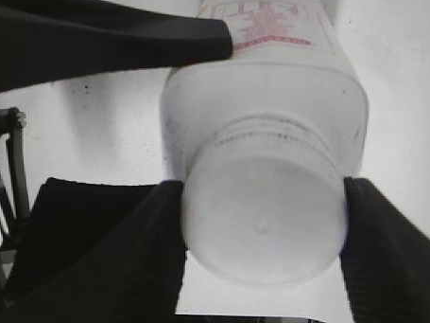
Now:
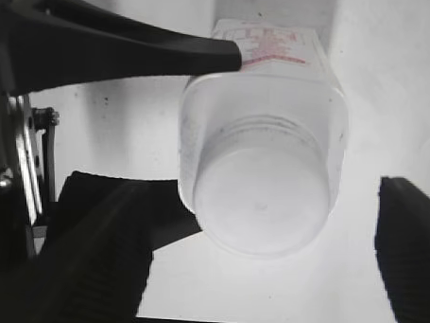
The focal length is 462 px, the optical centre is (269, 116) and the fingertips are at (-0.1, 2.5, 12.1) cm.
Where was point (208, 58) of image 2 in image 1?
[191, 45]
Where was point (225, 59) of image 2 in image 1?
[212, 45]
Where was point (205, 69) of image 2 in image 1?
[189, 59]
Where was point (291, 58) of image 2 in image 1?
[293, 38]
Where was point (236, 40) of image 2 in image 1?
[227, 17]
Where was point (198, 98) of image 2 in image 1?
[183, 95]
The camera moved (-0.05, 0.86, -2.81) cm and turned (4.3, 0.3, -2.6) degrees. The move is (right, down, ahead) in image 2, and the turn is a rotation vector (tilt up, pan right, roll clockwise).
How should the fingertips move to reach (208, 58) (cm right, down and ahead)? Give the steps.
In image 1: (191, 45)
Lens distortion: small
With the camera's turn undone = (191, 45) rotated by (-4.3, -0.3, 2.6) degrees = (192, 77)
Parallax in y = 77 - 58 = 19 px
Pixels from centre = 77 - 116 = -39 px
Depth = (focal length * move down - pixels from centre * move ahead) / parallax = (462 * 0.86 - (-39) * (-2.81)) / 19 = (397.32 - 109.59) / 19 = 287.73 / 19 = 15.1 cm
Right of the camera = (x - centre x) * depth / focal length = (208 - 269) * 15.1 / 462 = -2.0 cm
Down from the camera = (y - centre y) * depth / focal length = (58 - 116) * 15.1 / 462 = -1.9 cm
Offset = (right, down, depth) - fingertips = (-2.0, -1.9, 15.1) - (-0.1, 2.5, 12.1) = (-1.9, -4.4, 3.0) cm
Between the fingers? no
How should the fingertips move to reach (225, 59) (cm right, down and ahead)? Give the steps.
In image 1: (212, 45)
Lens distortion: small
With the camera's turn undone = (212, 45) rotated by (-4.3, -0.3, 2.6) degrees = (213, 78)
Parallax in y = 78 - 59 = 19 px
Pixels from centre = 78 - 116 = -38 px
Depth = (focal length * move down - pixels from centre * move ahead) / parallax = (462 * 0.86 - (-38) * (-2.81)) / 19 = (397.32 - 106.78) / 19 = 290.54 / 19 = 15.3 cm
Right of the camera = (x - centre x) * depth / focal length = (225 - 269) * 15.3 / 462 = -1.5 cm
Down from the camera = (y - centre y) * depth / focal length = (59 - 116) * 15.3 / 462 = -1.9 cm
Offset = (right, down, depth) - fingertips = (-1.5, -1.9, 15.3) - (-0.1, 2.5, 12.1) = (-1.4, -4.4, 3.2) cm
Between the fingers? no
